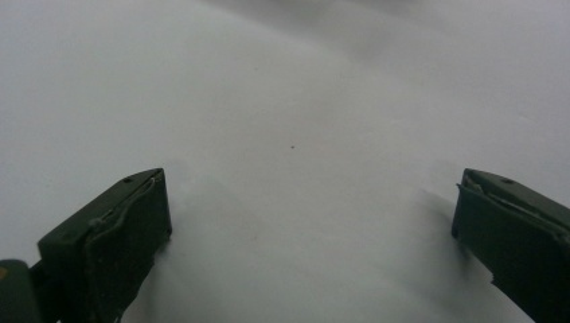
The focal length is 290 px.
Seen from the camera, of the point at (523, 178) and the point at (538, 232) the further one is the point at (523, 178).
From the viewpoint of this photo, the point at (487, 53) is 135 mm away.
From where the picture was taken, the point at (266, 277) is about 92 mm away.
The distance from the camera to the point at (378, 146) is 113 mm.
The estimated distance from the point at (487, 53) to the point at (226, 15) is 126 mm.
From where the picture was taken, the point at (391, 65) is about 131 mm away.
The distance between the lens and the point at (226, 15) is 145 mm.
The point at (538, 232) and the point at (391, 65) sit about 91 mm from each other.
